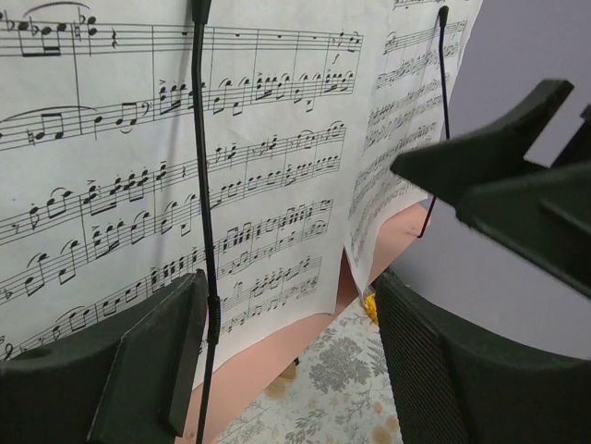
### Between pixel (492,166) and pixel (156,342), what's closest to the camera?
pixel (156,342)

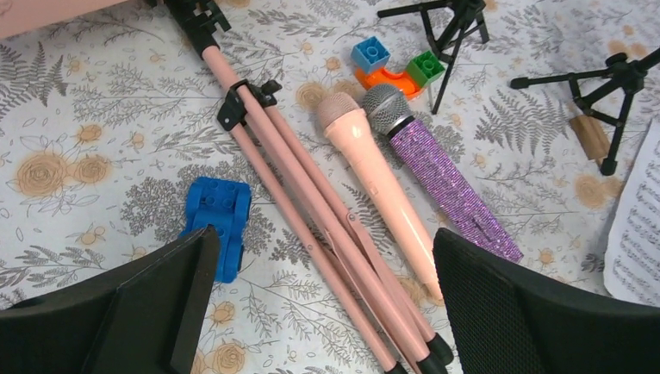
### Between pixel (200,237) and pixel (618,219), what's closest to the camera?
pixel (200,237)

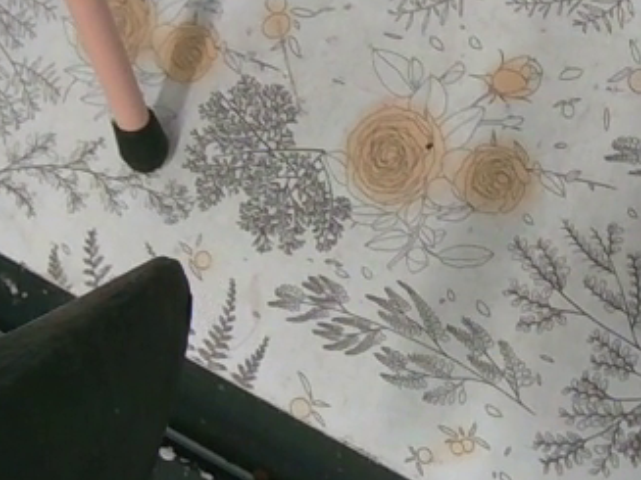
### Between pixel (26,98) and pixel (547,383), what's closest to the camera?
pixel (547,383)

